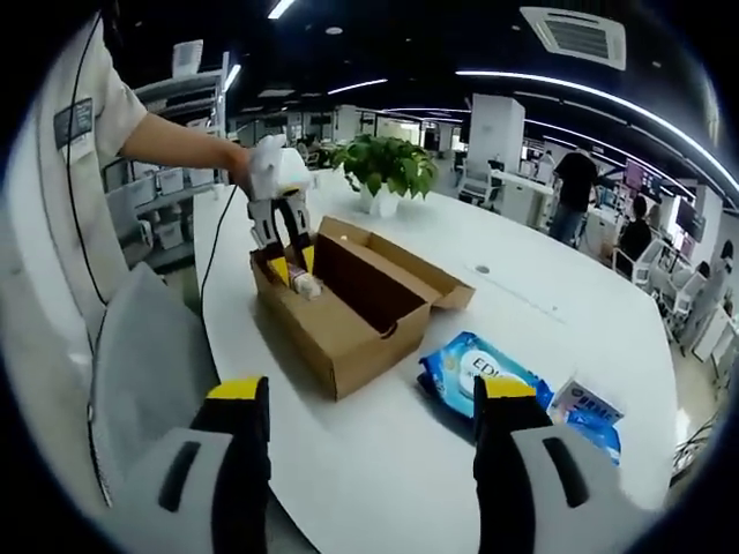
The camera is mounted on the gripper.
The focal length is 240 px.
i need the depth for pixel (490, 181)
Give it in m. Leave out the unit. 2.910
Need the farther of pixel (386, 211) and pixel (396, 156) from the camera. pixel (386, 211)
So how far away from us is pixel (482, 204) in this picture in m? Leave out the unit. 3.186
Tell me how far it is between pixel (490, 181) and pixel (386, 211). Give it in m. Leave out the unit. 2.795
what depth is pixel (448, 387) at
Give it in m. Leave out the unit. 0.257
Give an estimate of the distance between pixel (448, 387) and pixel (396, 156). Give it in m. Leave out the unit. 0.704
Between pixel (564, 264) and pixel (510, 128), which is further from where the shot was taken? pixel (510, 128)
